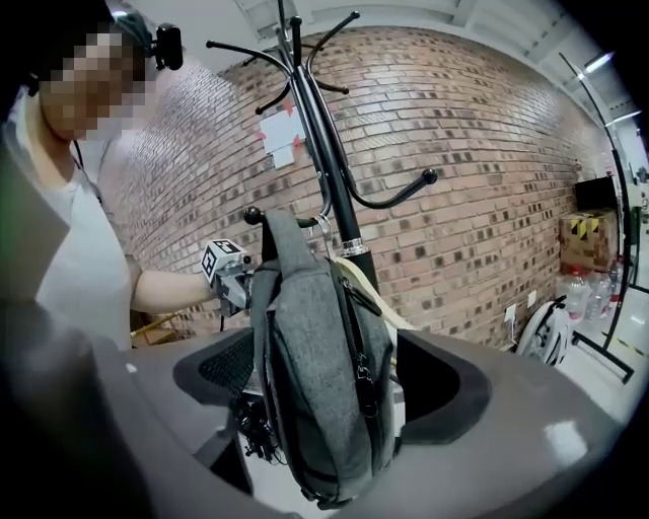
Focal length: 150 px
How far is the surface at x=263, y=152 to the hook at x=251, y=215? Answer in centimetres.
About 65.7 centimetres
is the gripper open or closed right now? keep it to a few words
open, jaws apart
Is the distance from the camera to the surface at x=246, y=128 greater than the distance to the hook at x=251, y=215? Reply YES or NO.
YES
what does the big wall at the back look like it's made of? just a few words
reddish-brown bricks
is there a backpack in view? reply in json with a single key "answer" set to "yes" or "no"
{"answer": "yes"}
